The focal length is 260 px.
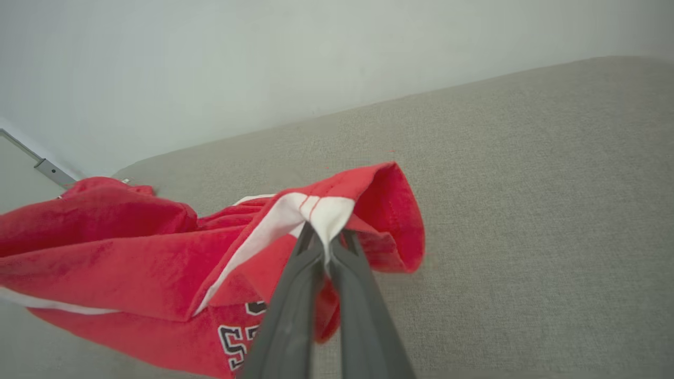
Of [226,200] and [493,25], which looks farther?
[493,25]

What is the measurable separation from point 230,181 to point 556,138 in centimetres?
39.0

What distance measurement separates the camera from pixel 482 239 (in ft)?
0.684

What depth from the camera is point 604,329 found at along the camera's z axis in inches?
6.03

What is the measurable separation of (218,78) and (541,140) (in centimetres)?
59.3

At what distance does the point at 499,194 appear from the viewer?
0.750ft

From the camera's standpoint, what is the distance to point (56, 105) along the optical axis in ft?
2.187

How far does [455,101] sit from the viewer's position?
34.6 cm

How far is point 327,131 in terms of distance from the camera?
0.386m

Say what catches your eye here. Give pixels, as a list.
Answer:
- black letters (237,336)

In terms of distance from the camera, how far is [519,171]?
0.238m

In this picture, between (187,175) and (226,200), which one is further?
(187,175)

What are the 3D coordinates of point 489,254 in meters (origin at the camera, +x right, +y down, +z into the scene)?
(0.121, 0.052, 0.199)

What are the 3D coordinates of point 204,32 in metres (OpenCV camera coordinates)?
(-0.257, -0.306, 0.492)

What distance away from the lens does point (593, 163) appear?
223mm

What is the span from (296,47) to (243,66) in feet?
0.414

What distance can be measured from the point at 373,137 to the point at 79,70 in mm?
738
